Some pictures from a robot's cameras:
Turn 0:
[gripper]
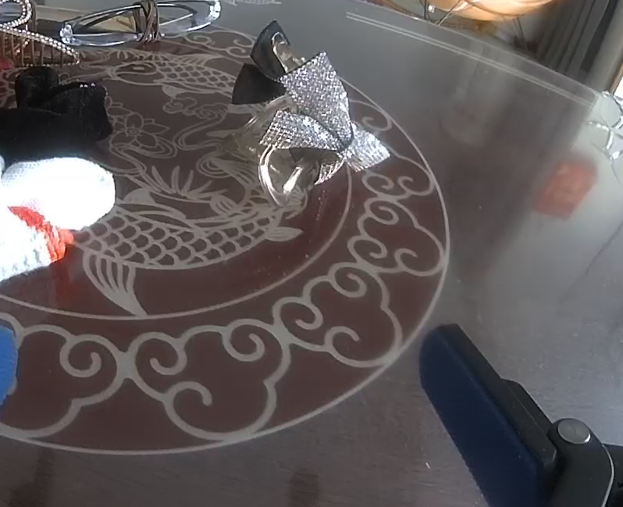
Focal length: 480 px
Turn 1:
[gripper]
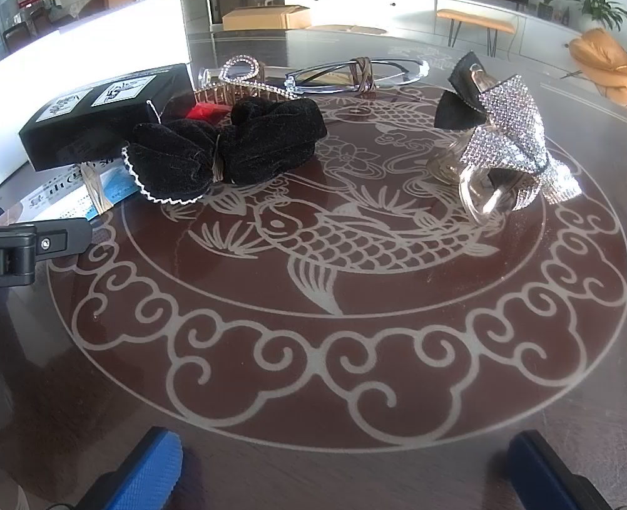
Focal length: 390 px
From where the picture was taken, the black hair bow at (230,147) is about 191 millimeters away.
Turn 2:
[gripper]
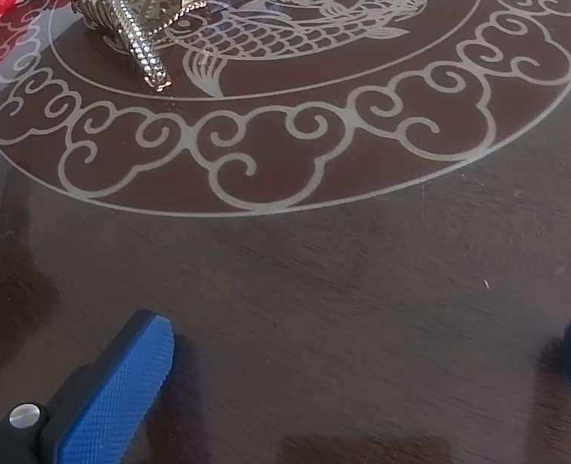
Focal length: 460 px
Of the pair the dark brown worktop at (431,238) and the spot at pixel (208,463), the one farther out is the dark brown worktop at (431,238).
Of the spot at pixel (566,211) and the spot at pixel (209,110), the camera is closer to the spot at pixel (566,211).
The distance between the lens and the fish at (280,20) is 197 millimeters.
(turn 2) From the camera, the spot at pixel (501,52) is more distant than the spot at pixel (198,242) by 27 millimeters.
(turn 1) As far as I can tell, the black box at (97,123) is 197 millimeters from the camera.
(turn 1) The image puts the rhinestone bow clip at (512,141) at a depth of 151 millimeters.
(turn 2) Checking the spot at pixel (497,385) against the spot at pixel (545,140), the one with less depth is the spot at pixel (497,385).
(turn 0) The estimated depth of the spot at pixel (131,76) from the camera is 277 millimeters.
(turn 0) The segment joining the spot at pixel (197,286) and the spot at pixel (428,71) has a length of 324 millimeters.
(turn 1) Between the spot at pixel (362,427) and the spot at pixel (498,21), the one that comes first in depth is the spot at pixel (362,427).
